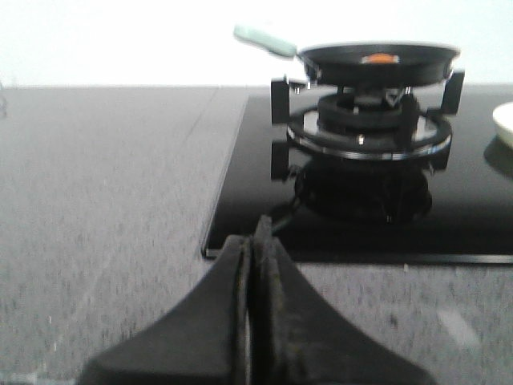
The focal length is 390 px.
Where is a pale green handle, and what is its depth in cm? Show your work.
Location: (248, 34)
Edge pixels: (234, 28), (296, 53)
Size in pixels = sqrt((296 - 234)**2 + (53 - 28)**2) = 67 px
Physical size ~ 6.4 cm
Depth = focal length * physical size / size in pixels = 390 * 6.4 / 67 = 37.3 cm
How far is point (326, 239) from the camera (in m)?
0.262
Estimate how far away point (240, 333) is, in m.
0.071
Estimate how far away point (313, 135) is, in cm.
41.3
